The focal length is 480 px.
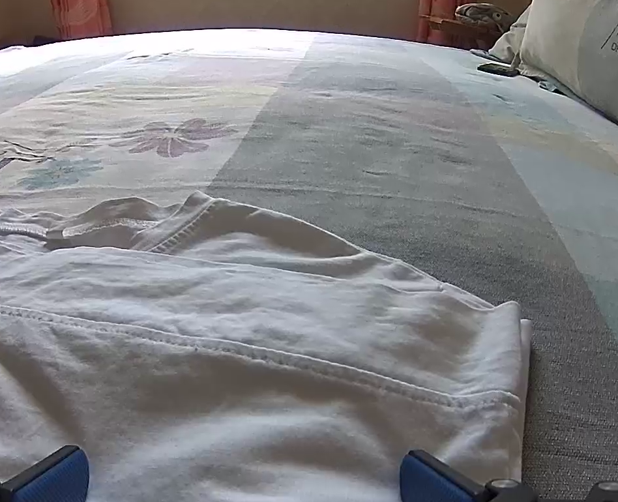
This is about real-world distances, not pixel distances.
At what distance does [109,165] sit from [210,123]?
0.121 meters

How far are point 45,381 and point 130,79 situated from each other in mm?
582

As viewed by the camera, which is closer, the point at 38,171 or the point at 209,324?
the point at 209,324

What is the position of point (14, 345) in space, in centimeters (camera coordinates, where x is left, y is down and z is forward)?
(11.8, 3.5, 16.7)

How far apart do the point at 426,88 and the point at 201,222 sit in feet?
1.603

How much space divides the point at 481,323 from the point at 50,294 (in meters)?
0.192

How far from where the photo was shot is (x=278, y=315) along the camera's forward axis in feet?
0.634

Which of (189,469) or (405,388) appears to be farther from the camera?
(405,388)

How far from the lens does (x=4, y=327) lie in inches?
6.88

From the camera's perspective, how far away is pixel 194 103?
51.4 cm

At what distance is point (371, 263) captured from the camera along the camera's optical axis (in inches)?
9.67

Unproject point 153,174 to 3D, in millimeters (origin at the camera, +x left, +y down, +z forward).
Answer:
(113, -59, 346)

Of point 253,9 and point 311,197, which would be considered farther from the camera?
point 253,9

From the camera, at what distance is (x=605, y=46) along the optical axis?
0.682 metres

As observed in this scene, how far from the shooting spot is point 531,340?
8.25 inches

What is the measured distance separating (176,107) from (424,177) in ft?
0.939

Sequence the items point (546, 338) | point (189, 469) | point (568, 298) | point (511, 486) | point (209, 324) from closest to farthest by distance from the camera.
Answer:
point (511, 486)
point (189, 469)
point (209, 324)
point (546, 338)
point (568, 298)

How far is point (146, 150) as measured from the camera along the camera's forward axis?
1.279ft

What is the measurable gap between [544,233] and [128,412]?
27.9 cm

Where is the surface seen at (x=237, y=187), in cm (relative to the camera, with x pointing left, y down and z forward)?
(4.7, -4.3, 32.6)

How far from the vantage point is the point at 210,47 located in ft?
3.020

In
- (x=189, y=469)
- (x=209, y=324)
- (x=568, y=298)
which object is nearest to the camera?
(x=189, y=469)

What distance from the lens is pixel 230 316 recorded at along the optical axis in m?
0.192
